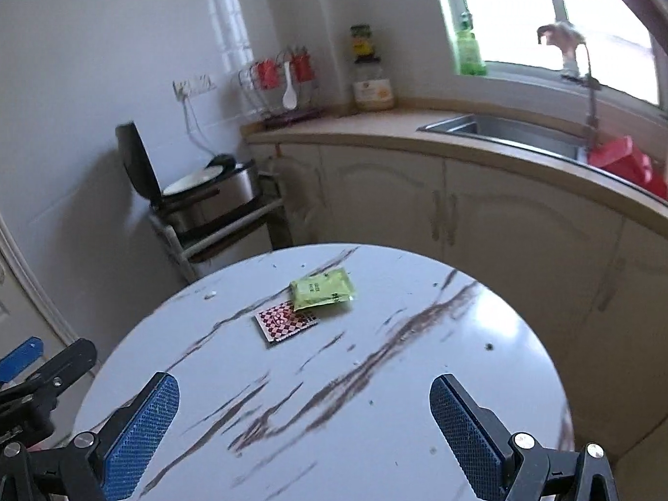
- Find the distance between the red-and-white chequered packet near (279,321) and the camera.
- ~14.9 inches
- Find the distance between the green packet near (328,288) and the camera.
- ~15.4 inches
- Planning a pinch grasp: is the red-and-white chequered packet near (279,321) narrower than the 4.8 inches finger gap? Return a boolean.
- True
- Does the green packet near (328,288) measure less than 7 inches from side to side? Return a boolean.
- True
